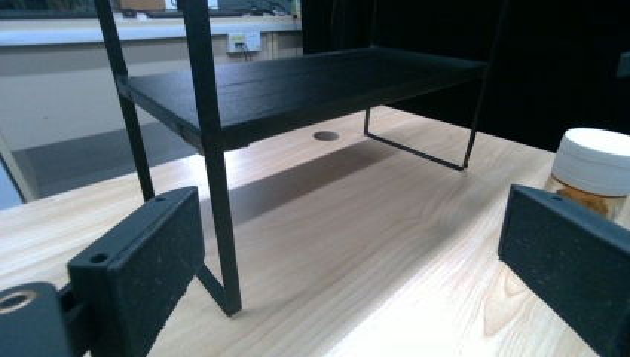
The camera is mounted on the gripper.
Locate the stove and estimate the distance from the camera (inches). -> not in view
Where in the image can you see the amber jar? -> (x=595, y=167)
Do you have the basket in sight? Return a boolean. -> false
